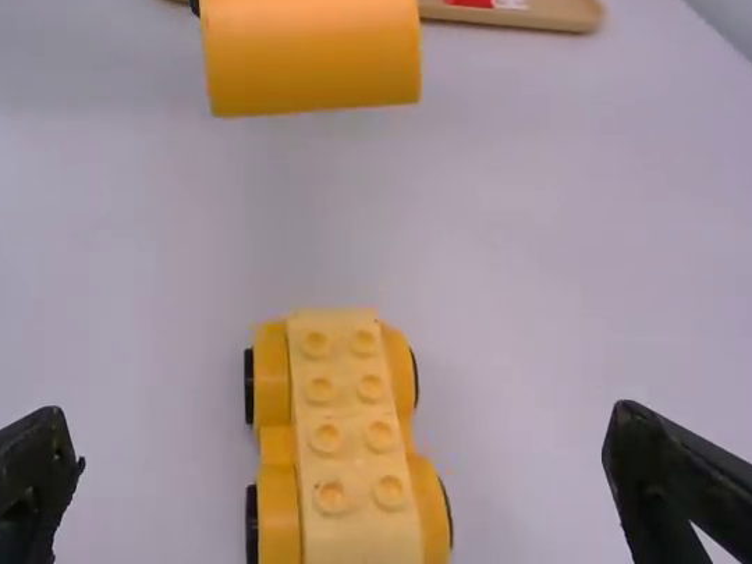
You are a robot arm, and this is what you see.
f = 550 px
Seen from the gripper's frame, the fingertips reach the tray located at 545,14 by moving 16.7 centimeters right, 4.2 centimeters up and 40.5 centimeters forward.
